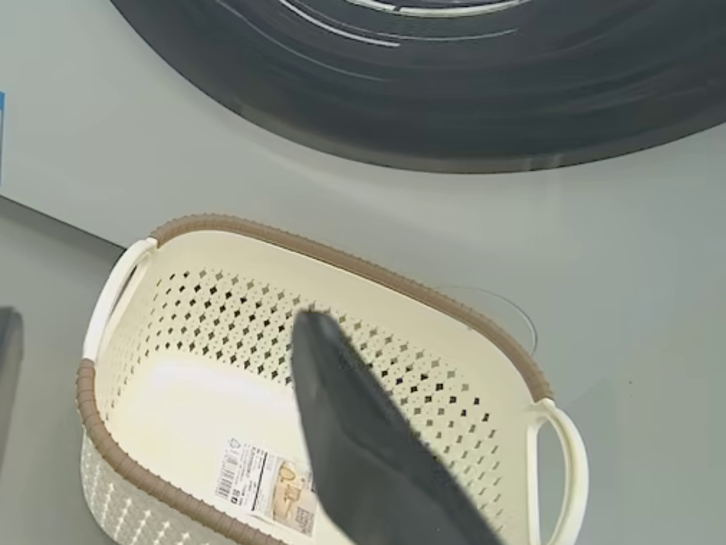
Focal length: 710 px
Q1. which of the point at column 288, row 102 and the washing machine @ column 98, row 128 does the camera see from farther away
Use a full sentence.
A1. Looking at the point at column 288, row 102 and the washing machine @ column 98, row 128, the one further back is the washing machine @ column 98, row 128.

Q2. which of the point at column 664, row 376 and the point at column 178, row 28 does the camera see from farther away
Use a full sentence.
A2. Looking at the point at column 664, row 376 and the point at column 178, row 28, the one further back is the point at column 664, row 376.

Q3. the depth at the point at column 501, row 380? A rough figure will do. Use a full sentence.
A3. The distance between the camera and the point at column 501, row 380 comes out to 21 inches.

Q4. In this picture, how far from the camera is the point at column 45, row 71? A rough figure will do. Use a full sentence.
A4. The distance between the camera and the point at column 45, row 71 comes out to 19 inches.

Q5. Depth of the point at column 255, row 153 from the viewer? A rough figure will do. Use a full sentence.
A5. The point at column 255, row 153 lies at roughly 20 inches from the camera.

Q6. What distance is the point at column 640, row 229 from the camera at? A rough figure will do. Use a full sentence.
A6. From the lens, the point at column 640, row 229 is about 20 inches away.

